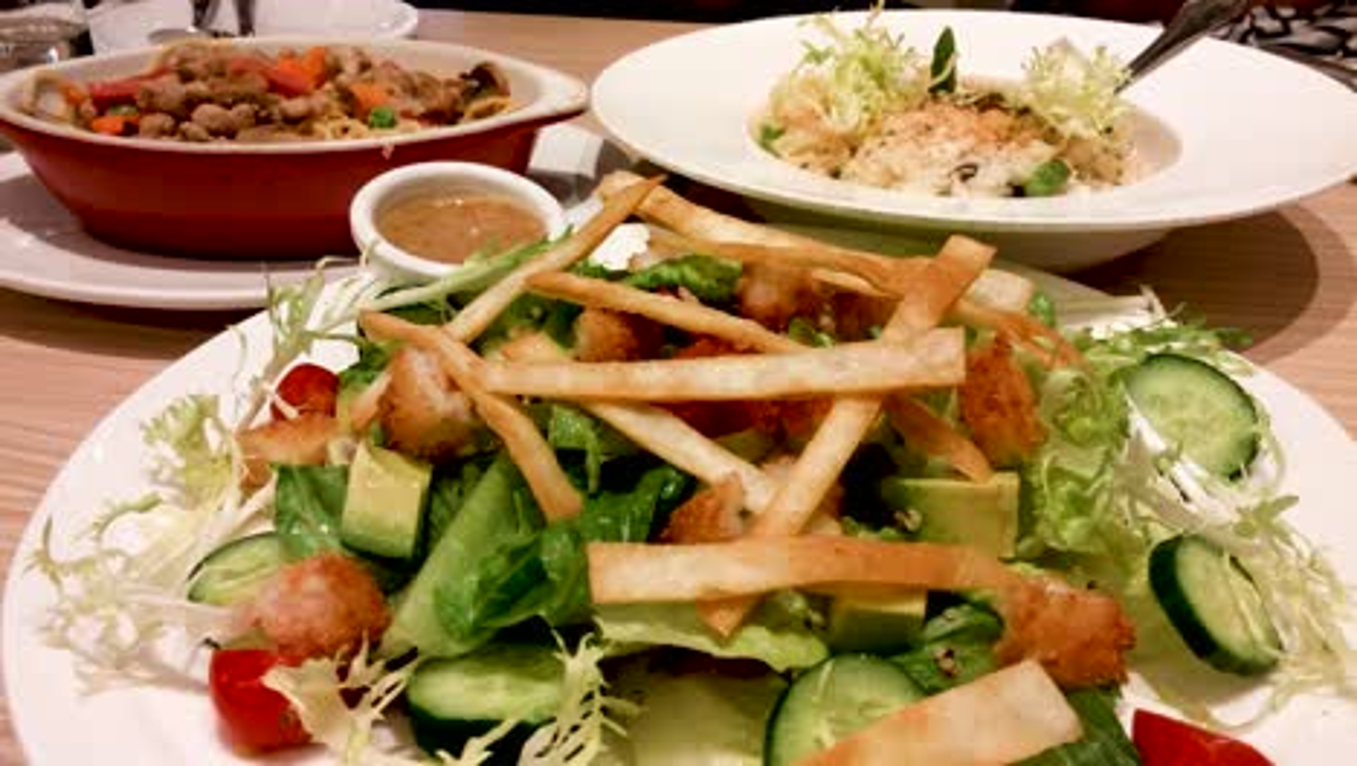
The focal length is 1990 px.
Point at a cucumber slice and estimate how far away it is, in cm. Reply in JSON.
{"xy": [485, 697], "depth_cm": 44.3}
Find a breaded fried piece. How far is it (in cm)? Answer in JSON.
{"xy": [1065, 633], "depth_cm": 43.8}
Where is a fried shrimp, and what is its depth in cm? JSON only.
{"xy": [320, 607], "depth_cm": 45.2}
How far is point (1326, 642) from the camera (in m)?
0.463
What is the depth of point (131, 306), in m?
0.666
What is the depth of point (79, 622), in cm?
46.6
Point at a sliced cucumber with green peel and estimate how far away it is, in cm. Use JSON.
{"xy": [1213, 604], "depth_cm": 46.4}
